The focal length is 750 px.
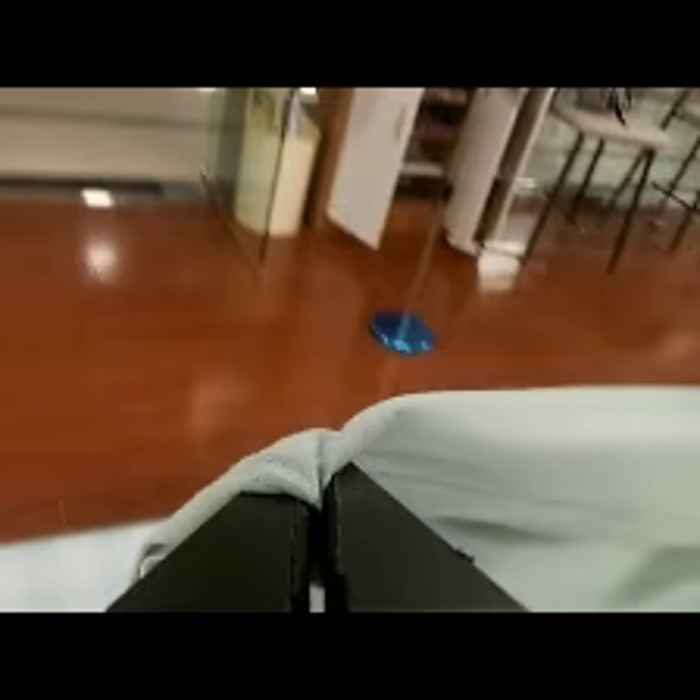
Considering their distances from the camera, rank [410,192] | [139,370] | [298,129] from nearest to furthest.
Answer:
[139,370]
[298,129]
[410,192]

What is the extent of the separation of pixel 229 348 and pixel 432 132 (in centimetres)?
144.6

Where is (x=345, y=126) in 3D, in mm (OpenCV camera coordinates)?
(75, -914, 2908)

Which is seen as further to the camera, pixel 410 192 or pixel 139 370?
pixel 410 192

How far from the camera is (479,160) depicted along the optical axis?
3.101 m

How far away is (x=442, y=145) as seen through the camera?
318.9 cm

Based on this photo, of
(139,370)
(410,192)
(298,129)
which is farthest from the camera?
(410,192)

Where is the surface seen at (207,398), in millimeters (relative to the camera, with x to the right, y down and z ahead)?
(-323, 100, 2055)

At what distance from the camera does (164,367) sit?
2.130m

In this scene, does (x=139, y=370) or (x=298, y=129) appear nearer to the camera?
(x=139, y=370)

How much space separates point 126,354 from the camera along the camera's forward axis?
7.005 feet

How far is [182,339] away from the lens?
2.267 meters

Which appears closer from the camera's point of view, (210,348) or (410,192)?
(210,348)

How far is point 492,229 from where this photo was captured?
330.5cm

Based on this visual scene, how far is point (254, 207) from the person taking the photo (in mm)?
2991

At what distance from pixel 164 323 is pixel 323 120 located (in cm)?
115.7

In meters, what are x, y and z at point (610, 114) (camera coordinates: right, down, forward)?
(1.199, -1.045, 3.158)

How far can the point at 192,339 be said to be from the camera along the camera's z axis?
2.279 meters

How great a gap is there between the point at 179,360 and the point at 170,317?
0.766ft

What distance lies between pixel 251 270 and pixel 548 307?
117.7 cm

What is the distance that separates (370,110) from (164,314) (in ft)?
3.740

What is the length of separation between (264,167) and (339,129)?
33.1cm

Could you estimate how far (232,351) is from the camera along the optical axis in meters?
2.268
